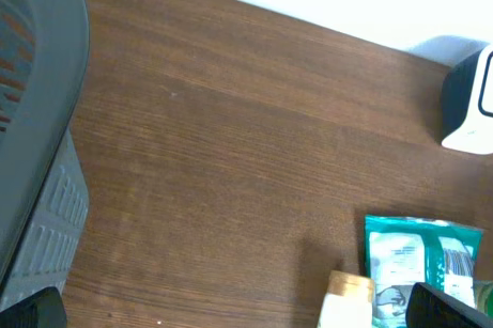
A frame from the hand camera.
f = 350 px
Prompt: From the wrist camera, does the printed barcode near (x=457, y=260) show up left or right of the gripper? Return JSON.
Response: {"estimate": "right"}

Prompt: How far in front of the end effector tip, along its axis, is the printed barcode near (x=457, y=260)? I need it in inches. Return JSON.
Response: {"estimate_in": 9.9}

